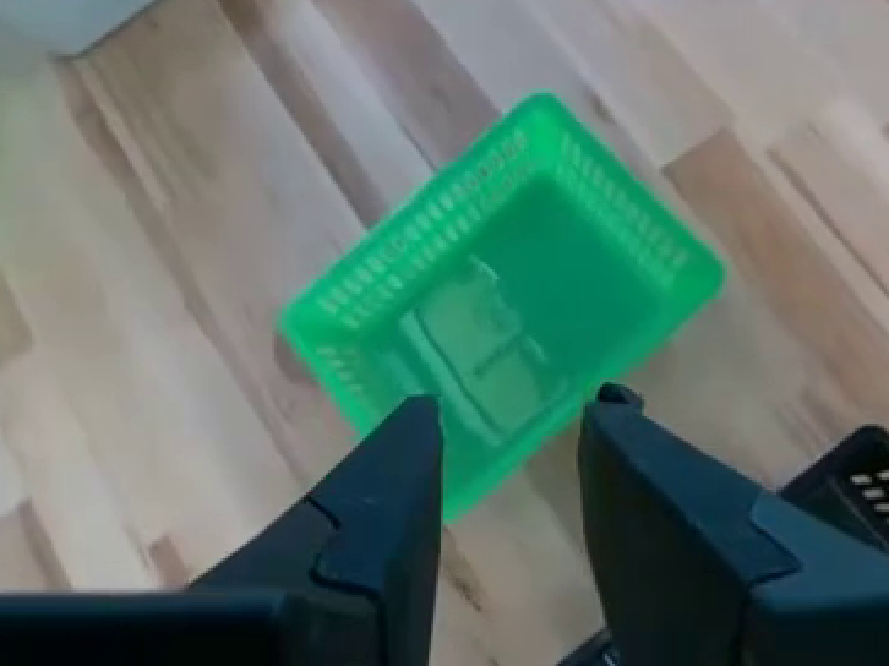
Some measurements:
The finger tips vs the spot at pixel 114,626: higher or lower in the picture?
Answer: In the picture, the finger tips appear higher than the spot at pixel 114,626.
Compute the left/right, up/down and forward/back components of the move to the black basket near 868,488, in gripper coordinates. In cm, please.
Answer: Move the gripper 16.5 cm right, 13.2 cm down and 17.9 cm forward.
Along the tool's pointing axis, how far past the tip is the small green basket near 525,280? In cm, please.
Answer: 26.5 cm.
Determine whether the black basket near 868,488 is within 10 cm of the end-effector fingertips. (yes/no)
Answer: no
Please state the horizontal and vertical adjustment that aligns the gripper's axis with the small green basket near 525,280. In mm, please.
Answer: Go 32 mm right and 73 mm down.
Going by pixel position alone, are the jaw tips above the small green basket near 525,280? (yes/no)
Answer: No.
